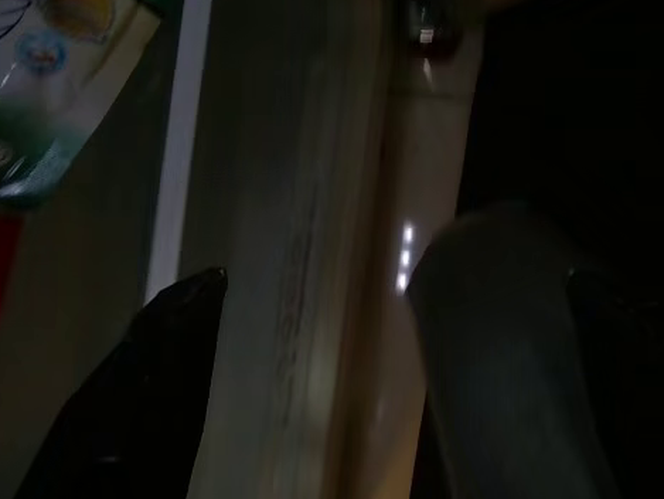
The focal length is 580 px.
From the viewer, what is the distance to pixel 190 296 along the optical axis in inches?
3.76

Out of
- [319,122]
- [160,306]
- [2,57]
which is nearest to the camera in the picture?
[160,306]

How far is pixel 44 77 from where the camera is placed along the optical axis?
7.56 inches

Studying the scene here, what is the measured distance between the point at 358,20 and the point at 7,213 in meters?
0.279

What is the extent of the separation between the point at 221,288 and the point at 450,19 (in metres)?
0.379

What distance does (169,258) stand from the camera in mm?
204

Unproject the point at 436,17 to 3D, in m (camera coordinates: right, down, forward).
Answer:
(0.080, -0.177, 0.425)

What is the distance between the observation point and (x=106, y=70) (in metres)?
0.199

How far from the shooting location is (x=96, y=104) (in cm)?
20.1

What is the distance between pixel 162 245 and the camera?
0.204m

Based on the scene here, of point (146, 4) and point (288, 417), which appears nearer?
point (146, 4)

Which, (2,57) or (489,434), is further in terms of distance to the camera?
(2,57)

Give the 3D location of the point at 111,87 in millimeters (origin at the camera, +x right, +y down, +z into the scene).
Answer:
(-77, -57, 201)

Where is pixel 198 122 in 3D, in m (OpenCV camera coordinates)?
(-0.047, -0.045, 0.203)

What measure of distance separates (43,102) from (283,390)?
233 millimetres

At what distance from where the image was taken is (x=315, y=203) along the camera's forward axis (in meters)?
0.384

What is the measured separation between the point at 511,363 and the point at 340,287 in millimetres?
304

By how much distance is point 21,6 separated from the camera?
18.8 cm

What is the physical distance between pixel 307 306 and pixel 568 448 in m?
0.291

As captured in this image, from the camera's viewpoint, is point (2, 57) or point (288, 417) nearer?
point (2, 57)

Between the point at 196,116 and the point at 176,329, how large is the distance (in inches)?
5.22

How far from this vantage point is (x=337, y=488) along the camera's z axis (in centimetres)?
44.8

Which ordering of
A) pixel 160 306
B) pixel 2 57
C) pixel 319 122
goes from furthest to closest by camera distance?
1. pixel 319 122
2. pixel 2 57
3. pixel 160 306
